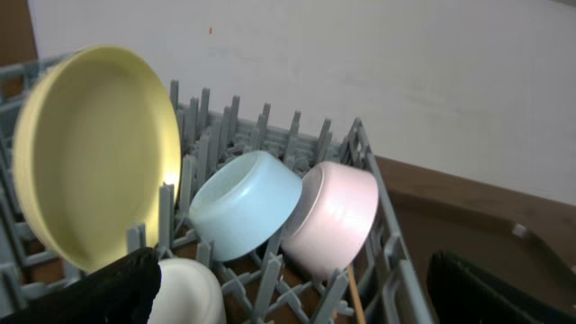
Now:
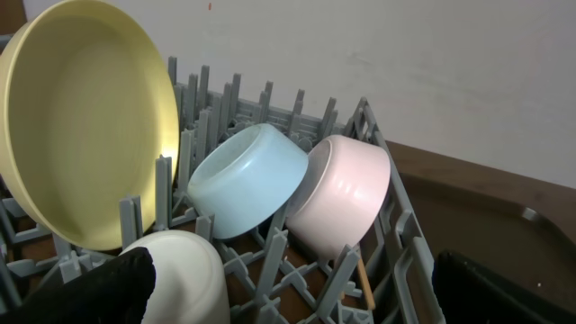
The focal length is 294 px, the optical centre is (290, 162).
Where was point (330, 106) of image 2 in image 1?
[325, 128]
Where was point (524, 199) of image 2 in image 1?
[514, 215]
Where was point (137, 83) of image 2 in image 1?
[142, 113]
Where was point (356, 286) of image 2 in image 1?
[349, 305]
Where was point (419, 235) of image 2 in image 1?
[405, 258]
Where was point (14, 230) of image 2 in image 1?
[26, 253]
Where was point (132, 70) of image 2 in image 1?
[138, 102]
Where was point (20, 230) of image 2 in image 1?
[31, 253]
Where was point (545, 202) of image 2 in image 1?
[536, 218]
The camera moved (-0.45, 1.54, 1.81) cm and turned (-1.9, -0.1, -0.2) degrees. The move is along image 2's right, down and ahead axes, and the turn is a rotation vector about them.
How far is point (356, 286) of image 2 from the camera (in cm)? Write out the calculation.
In image 1: (349, 305)
Lens distortion: small
Corrected for the turn = (349, 305) rotated by (1.9, 0.1, 0.2) degrees = (348, 293)
Parallax in x = 348 − 356 = -8 px, too small to triangulate
Depth ≈ 28.3 cm
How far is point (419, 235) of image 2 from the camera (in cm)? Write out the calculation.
In image 1: (405, 258)
Lens distortion: small
Corrected for the turn = (405, 258) rotated by (1.9, 0.1, 0.2) degrees = (404, 248)
Parallax in x = 404 − 419 = -15 px
Pixels from centre = 404 − 290 = 114 px
Depth = (focal length × move right − pixels from centre × move ahead) / parallax = (294 × (-0.45) − 114 × 1.81) / (-15) = (-132.3 − 206.34) / (-15) = -338.64 / (-15) = 22.6 cm
